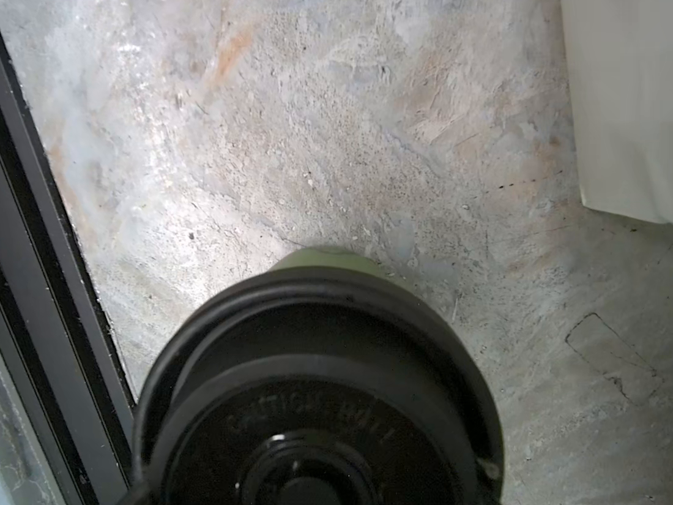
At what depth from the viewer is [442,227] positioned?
0.650ft

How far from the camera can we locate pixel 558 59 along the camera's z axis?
7.30 inches

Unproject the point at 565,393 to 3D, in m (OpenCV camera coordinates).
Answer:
(0.114, 0.067, 0.217)

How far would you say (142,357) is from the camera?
0.206 m

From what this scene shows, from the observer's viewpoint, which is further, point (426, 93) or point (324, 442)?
point (426, 93)

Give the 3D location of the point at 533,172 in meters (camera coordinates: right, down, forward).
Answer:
(0.087, -0.033, 0.194)

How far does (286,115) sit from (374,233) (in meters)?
0.064

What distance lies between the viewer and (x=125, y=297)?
0.200 meters

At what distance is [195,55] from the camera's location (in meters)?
0.179

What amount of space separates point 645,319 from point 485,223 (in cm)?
9.0

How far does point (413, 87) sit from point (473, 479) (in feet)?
0.492

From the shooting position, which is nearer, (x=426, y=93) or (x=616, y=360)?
(x=426, y=93)

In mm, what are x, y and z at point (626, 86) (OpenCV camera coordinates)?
(95, -51, 147)

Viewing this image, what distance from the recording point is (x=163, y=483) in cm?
7.9

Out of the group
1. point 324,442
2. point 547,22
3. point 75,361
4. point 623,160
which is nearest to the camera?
point 324,442

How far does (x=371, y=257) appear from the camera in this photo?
0.656ft

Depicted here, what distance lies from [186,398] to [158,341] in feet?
0.476

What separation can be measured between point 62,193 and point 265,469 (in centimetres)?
17.5

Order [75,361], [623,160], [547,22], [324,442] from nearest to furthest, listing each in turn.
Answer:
[324,442]
[623,160]
[547,22]
[75,361]

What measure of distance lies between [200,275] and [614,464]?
0.233m

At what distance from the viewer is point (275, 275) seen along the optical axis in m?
0.089

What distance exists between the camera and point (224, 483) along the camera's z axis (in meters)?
0.080

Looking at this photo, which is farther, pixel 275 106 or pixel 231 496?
pixel 275 106
